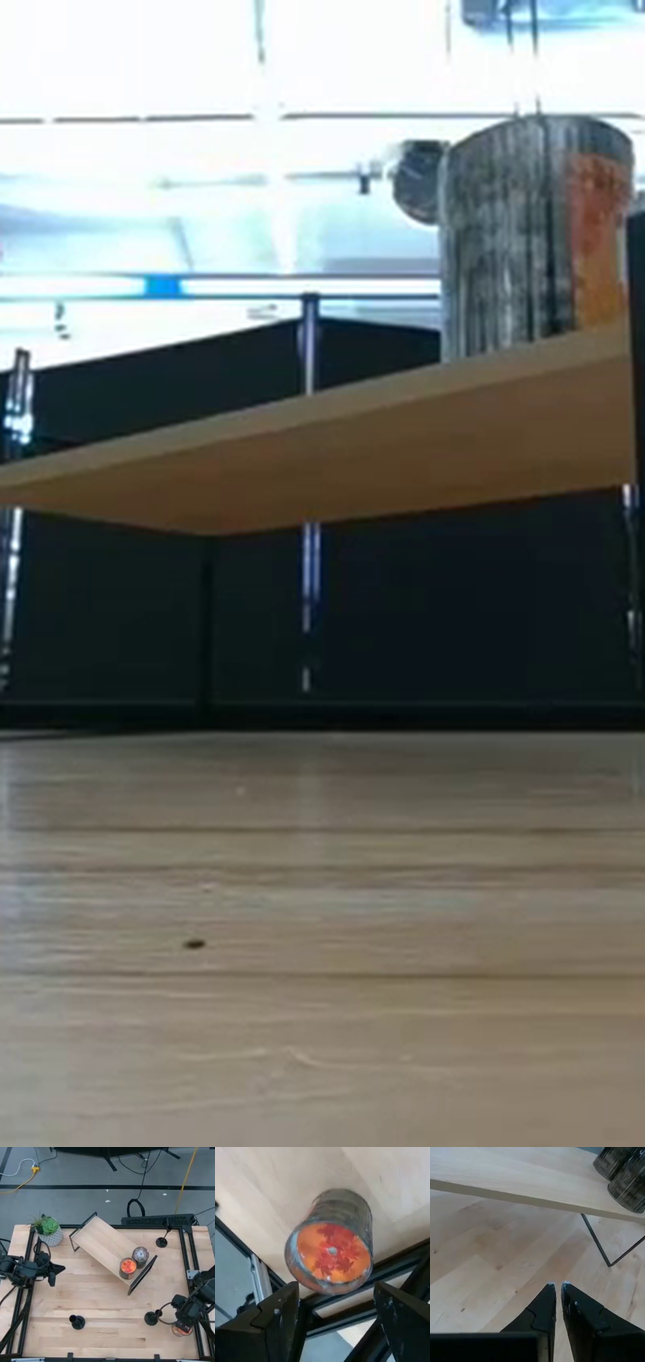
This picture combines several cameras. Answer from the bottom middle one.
How distant is the jar candle at column 330, row 1242 from pixel column 285, row 1205?
11.0 cm
What is the depth value of the jar candle at column 330, row 1242?
15.7 cm
Estimate how far from the lens pixel column 390, row 1160 is.
18.9 cm
farther from camera: pixel column 282, row 1162 or pixel column 426, row 1310?
pixel column 282, row 1162
I want to know how far pixel column 285, row 1201 is from the camera.
23.5 cm
Which one is closer up, pixel column 401, row 1343 or pixel column 285, row 1205?
pixel column 401, row 1343
What distance is pixel column 408, row 1330 from the camera at?
7.3 cm
How far do you reckon pixel column 401, row 1343 is from pixel column 408, row 1330?
0.8 cm
